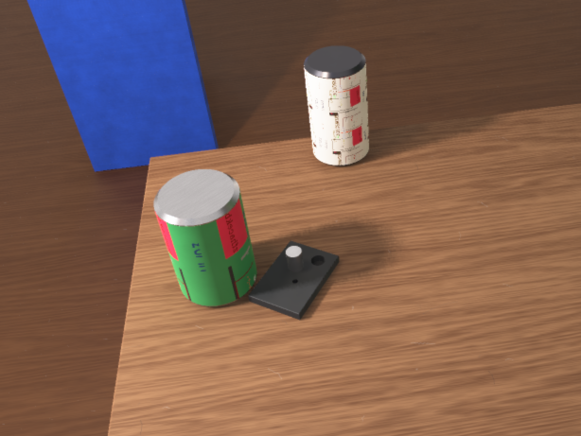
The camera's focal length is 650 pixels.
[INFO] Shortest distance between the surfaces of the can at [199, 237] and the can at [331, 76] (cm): 16
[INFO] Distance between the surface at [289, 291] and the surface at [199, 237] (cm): 11
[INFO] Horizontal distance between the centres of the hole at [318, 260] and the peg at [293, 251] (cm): 2
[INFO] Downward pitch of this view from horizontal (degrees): 42
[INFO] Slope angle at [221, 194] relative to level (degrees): 0
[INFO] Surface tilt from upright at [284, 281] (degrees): 90
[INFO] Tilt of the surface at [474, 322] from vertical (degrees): 90
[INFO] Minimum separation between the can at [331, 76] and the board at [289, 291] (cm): 13
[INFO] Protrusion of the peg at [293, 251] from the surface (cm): 2
